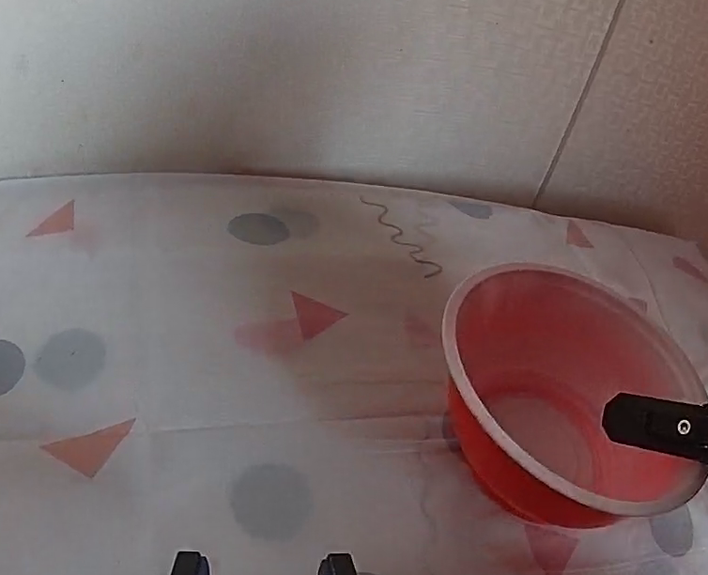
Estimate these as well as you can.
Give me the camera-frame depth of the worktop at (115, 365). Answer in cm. It's roughly 21.3 centimeters from the lens.
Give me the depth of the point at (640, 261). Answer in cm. It's roughly 37.0 centimeters from the lens.
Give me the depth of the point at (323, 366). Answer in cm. It's roughly 23.7 centimeters from the lens.
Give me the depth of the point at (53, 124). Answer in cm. It's roughly 28.8 centimeters from the lens.
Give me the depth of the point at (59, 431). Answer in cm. It's roughly 18.6 centimeters from the lens.
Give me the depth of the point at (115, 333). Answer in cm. It's roughly 22.4 centimeters from the lens.
